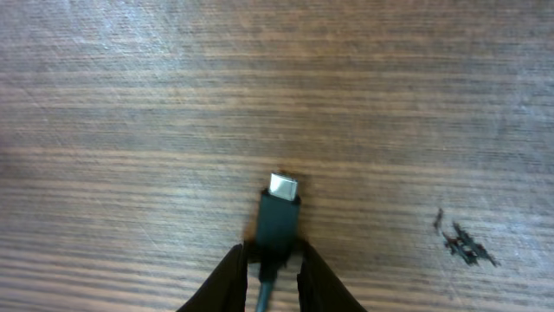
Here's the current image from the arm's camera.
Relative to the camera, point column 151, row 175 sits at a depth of 9.3cm.
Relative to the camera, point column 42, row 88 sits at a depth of 8.7cm.
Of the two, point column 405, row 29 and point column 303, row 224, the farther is point column 303, row 224.
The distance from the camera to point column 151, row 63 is 8.0cm.
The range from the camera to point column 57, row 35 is 8.1cm.
